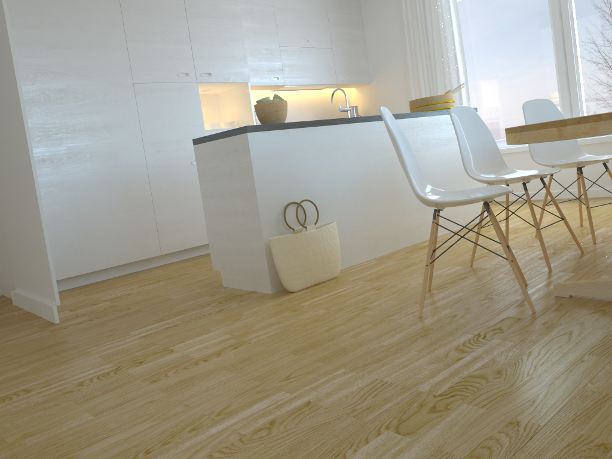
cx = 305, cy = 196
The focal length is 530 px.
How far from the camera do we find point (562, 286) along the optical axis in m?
2.19

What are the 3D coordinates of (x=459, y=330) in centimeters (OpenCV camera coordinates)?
(58, 51, 199)

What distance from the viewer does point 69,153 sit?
4.02m

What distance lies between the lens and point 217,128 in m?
5.20

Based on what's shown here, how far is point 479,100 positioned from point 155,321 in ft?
14.1

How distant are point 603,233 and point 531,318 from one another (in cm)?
163

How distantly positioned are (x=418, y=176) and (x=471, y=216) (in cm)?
207

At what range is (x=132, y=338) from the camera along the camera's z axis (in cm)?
250

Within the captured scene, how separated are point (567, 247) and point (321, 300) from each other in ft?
4.90

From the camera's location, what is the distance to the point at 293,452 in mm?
1316

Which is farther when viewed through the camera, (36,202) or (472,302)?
(36,202)

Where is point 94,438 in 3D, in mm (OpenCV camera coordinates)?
(-618, 708, 1543)

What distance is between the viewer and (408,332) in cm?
204

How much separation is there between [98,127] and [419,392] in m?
3.47

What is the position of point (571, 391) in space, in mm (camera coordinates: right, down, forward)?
(712, 524, 1417)

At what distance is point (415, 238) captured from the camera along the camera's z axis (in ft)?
12.6

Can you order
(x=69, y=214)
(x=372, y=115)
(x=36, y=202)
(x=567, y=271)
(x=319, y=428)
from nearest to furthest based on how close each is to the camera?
1. (x=319, y=428)
2. (x=567, y=271)
3. (x=36, y=202)
4. (x=69, y=214)
5. (x=372, y=115)

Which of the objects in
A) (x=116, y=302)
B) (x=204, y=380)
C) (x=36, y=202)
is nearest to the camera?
(x=204, y=380)

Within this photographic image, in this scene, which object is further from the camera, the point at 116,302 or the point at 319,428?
the point at 116,302

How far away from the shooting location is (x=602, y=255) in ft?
9.09

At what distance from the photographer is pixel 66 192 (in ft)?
13.1

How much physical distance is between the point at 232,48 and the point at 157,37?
76cm

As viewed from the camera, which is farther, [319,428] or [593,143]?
[593,143]
